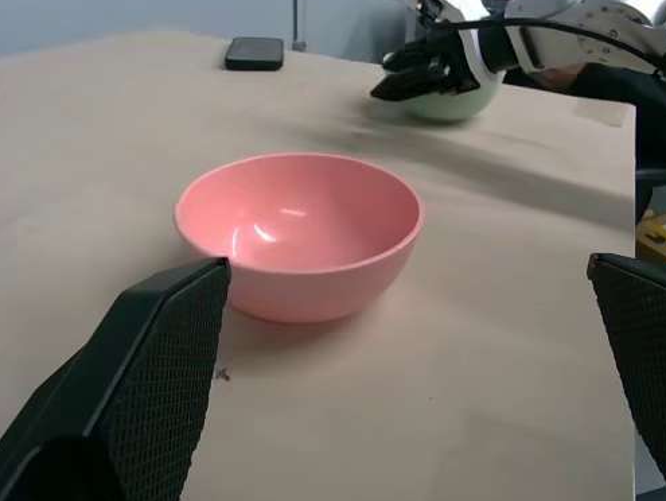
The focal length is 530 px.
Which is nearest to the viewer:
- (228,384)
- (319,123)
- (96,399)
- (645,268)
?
(96,399)

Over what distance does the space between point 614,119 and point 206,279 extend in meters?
0.628

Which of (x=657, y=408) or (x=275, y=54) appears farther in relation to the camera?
(x=275, y=54)

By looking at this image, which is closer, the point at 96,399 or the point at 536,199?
the point at 96,399

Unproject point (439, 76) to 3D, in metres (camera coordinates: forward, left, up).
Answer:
(0.441, -0.091, 0.149)

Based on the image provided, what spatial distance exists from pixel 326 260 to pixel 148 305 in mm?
254

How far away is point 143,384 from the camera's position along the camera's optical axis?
6.7 cm

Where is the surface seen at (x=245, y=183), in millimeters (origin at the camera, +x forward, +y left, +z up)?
(328, 53, 41)

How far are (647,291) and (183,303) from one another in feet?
0.236

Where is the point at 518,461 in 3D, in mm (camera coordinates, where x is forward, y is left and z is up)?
(225, -79, -90)

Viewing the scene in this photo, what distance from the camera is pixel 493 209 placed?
40.6 centimetres

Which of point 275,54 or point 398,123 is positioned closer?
point 398,123

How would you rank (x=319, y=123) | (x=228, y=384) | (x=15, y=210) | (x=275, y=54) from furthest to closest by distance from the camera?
(x=275, y=54), (x=319, y=123), (x=15, y=210), (x=228, y=384)

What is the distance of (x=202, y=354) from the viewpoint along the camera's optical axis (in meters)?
0.089

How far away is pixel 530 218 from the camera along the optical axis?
39.5 centimetres

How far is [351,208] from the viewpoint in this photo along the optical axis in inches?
13.46

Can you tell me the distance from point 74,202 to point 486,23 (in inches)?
13.28

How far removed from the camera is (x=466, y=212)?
0.400 meters

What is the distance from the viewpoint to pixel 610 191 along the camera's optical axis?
1.421 ft

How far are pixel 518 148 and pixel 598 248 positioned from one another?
0.173 meters

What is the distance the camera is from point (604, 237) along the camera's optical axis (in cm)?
37.5

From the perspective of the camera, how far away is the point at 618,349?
9.2 cm

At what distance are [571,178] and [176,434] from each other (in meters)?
0.452
